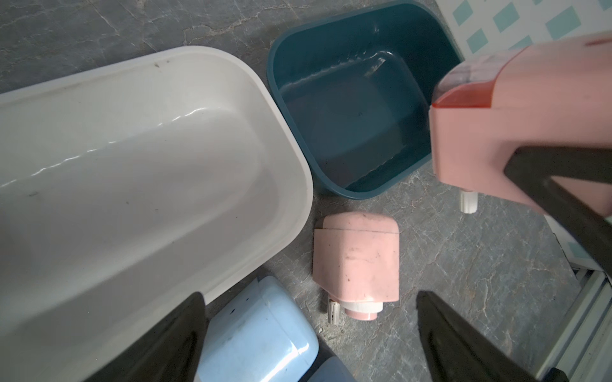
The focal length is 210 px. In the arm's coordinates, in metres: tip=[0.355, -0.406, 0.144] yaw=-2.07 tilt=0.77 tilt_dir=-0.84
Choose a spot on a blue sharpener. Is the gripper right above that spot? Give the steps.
Blue sharpener: pixel (251, 334)
Going straight down, the gripper lands at: (268, 270)
Gap right in the image ≈ -0.020 m
Gap up in the image ≈ -0.026 m
Image right, in the arm's axes = (cos(yaw), sin(yaw)) = (cos(-2.07), sin(-2.07)) = (-0.479, -0.878)
Image up, in the arm's axes = (-sin(yaw), cos(yaw)) = (0.878, -0.479)
Move = gap right * image right + gap up * image up = -0.020 * (-0.479, -0.878) + (-0.026) * (0.878, -0.479) = (-0.013, 0.030) m
New position = tip + move = (0.355, -0.406) + (-0.013, 0.030) = (0.342, -0.376) m
Length of the move = sqrt((-0.013)^2 + 0.030^2) = 0.033 m
Lined up (within 0.02 m)? 0.033 >= 0.02, so no
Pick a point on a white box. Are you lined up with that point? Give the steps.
White box: pixel (132, 149)
Going straight down, the gripper lands at: (268, 270)
Gap right in the image ≈ -0.128 m
Gap up in the image ≈ 0.103 m
Image right, in the arm's axes = (cos(yaw), sin(yaw)) = (cos(-2.07), sin(-2.07)) = (-0.479, -0.878)
Image up, in the arm's axes = (-sin(yaw), cos(yaw)) = (0.878, -0.479)
Move = gap right * image right + gap up * image up = -0.128 * (-0.479, -0.878) + 0.103 * (0.878, -0.479) = (0.152, 0.063) m
New position = tip + move = (0.355, -0.406) + (0.152, 0.063) = (0.507, -0.343) m
Length of the move = sqrt(0.152^2 + 0.063^2) = 0.165 m
Lined up (within 0.02 m)? 0.165 >= 0.02, so no
